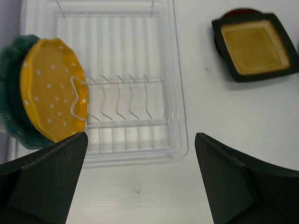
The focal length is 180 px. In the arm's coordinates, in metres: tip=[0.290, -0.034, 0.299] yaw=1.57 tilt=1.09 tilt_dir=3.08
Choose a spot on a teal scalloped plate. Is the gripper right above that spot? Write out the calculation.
Teal scalloped plate: pixel (10, 116)
Spot straight below the gripper: (132, 146)
Offset right in the picture ≈ -0.177 m
Offset up in the picture ≈ 0.035 m
Picture right, in the arm's axes = (cos(yaw), sin(yaw)) = (cos(1.57), sin(1.57)) = (0.001, 1.000)
Picture up, in the arm's axes = (-sin(yaw), cos(yaw)) = (-1.000, 0.001)
Move = offset right × picture right + offset up × picture up = -0.177 × (0.001, 1.000) + 0.035 × (-1.000, 0.001) = (-0.035, -0.177) m
Goal = tip + move = (0.290, -0.034) + (-0.035, -0.177) = (0.255, -0.211) m
Length of the move = √((-0.035)² + (-0.177)²) = 0.180 m
Lined up (within 0.02 m)? 0.180 ≥ 0.02, so no
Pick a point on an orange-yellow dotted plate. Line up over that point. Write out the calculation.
Orange-yellow dotted plate: pixel (53, 88)
Spot straight below the gripper: (132, 146)
Offset right in the picture ≈ -0.145 m
Offset up in the picture ≈ 0.097 m
Picture right, in the arm's axes = (cos(yaw), sin(yaw)) = (cos(1.57), sin(1.57)) = (0.001, 1.000)
Picture up, in the arm's axes = (-sin(yaw), cos(yaw)) = (-1.000, 0.001)
Move = offset right × picture right + offset up × picture up = -0.145 × (0.001, 1.000) + 0.097 × (-1.000, 0.001) = (-0.097, -0.145) m
Goal = tip + move = (0.290, -0.034) + (-0.097, -0.145) = (0.193, -0.179) m
Length of the move = √((-0.097)² + (-0.145)²) = 0.174 m
Lined up before moving (within 0.02 m)? 0.174 ≥ 0.02, so no
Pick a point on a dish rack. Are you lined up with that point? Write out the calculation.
Dish rack: pixel (135, 107)
Spot straight below the gripper: (132, 146)
Offset right in the picture ≈ 0.006 m
Offset up in the picture ≈ 0.096 m
Picture right, in the arm's axes = (cos(yaw), sin(yaw)) = (cos(1.57), sin(1.57)) = (0.001, 1.000)
Picture up, in the arm's axes = (-sin(yaw), cos(yaw)) = (-1.000, 0.001)
Move = offset right × picture right + offset up × picture up = 0.006 × (0.001, 1.000) + 0.096 × (-1.000, 0.001) = (-0.096, 0.006) m
Goal = tip + move = (0.290, -0.034) + (-0.096, 0.006) = (0.194, -0.028) m
Length of the move = √((-0.096)² + 0.006²) = 0.096 m
Lined up (within 0.02 m)? 0.096 ≥ 0.02, so no
